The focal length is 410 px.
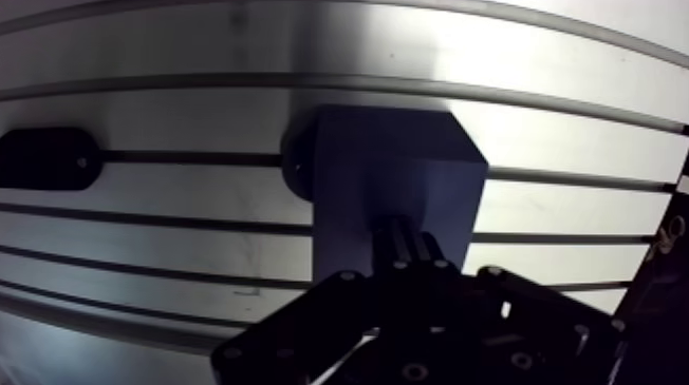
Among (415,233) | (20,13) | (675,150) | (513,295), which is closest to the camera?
(513,295)

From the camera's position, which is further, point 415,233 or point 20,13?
point 20,13

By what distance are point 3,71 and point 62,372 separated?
1.160 feet

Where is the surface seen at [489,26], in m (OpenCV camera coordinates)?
(0.080, -0.091, 0.200)

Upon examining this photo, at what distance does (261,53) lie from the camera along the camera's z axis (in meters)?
0.209

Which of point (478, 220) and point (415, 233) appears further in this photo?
point (478, 220)

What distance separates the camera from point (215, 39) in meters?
0.204

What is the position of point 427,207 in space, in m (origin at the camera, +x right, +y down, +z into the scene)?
(0.036, 0.006, 0.174)

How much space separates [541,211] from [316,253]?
16.7 centimetres

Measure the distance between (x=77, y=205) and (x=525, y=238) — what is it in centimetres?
33.5

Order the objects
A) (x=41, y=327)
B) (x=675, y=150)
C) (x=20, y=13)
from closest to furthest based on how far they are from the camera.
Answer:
(x=20, y=13)
(x=675, y=150)
(x=41, y=327)

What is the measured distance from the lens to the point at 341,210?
0.175 m

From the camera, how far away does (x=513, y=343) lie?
0.285ft

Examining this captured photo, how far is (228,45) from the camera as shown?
206 millimetres

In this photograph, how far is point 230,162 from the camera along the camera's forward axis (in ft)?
0.813

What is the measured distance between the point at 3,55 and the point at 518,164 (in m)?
0.361

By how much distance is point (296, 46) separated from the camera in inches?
8.17

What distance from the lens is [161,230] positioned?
0.882 ft

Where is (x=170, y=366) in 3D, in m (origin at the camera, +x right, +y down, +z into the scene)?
(-0.162, 0.164, 0.330)

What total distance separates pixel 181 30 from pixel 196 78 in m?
0.032

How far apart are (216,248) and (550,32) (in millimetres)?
259

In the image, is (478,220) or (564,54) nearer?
(564,54)

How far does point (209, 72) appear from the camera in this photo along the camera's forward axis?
8.40 inches
